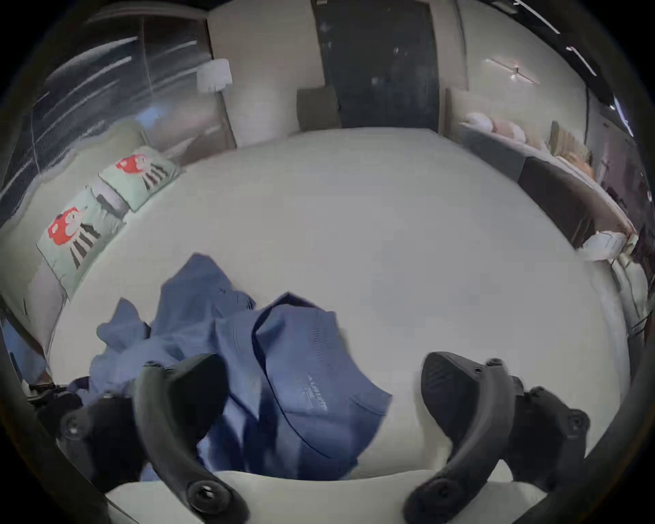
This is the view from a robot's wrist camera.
Depth-wise, of the point at (195, 226) and the point at (282, 146), the nearer is the point at (195, 226).
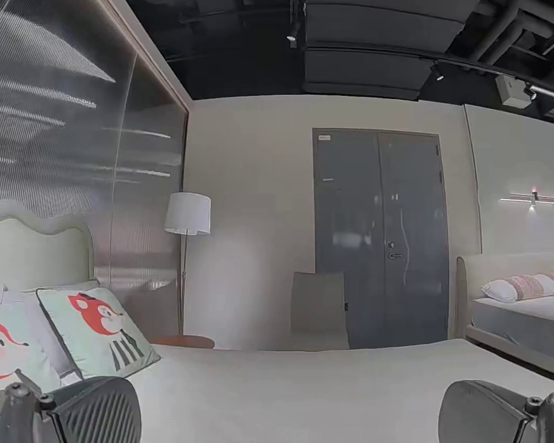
Depth-wise, of the point at (335, 156) and the point at (52, 232), the nearer is the point at (52, 232).
